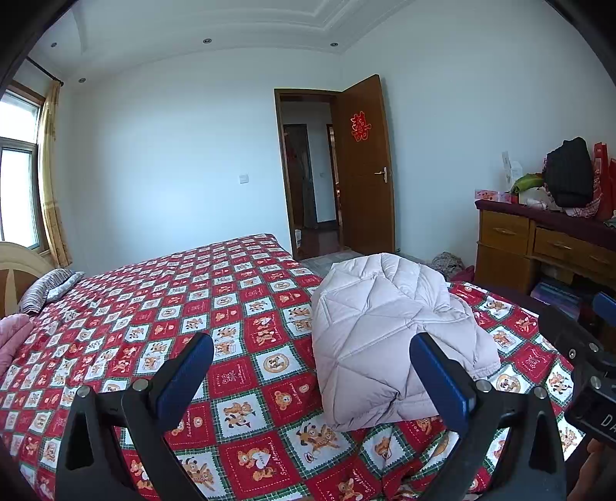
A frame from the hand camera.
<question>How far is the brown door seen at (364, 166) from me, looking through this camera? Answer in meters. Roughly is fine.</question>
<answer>About 2.45 m</answer>
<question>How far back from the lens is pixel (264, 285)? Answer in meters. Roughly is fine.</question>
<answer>About 0.78 m</answer>
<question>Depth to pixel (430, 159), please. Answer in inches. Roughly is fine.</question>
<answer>About 69 in</answer>
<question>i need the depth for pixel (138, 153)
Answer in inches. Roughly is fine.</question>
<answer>About 67 in</answer>
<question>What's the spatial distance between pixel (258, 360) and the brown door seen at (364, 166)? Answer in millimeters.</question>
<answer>About 2498 mm</answer>
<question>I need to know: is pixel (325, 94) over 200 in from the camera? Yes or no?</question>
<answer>No</answer>
